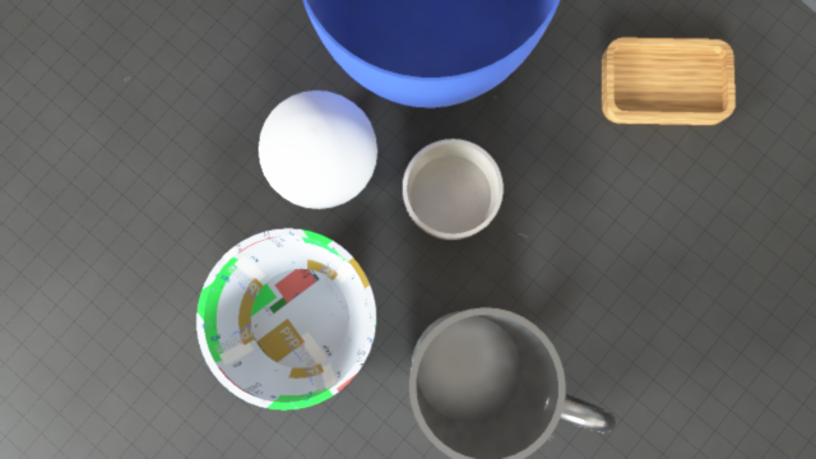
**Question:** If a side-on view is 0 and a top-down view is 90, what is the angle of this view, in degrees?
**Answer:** 83 deg.

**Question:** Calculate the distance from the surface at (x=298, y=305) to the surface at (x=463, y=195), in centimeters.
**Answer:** 12 centimeters.

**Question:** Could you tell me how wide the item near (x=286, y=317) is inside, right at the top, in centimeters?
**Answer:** 9 centimeters.

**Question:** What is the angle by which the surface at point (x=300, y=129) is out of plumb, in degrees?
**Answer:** 79 deg.

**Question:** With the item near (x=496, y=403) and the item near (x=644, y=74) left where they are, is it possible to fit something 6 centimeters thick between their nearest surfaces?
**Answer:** Yep.

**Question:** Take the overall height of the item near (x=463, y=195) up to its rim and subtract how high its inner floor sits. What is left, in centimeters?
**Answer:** 2 centimeters.

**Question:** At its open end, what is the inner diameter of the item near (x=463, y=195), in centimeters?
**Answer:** 5 centimeters.

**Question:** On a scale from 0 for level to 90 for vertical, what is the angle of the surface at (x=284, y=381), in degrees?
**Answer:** 63 deg.

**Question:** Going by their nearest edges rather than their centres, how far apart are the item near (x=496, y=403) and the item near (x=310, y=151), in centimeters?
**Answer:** 8 centimeters.

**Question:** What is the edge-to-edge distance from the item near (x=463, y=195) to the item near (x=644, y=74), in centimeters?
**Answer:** 8 centimeters.

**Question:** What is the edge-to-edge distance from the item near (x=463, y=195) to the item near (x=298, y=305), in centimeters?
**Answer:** 4 centimeters.

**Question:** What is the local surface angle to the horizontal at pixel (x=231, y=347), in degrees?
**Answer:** 68 deg.

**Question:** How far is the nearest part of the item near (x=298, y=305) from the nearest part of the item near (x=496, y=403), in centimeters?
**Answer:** 2 centimeters.

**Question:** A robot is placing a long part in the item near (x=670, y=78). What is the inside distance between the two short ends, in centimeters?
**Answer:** 7 centimeters.

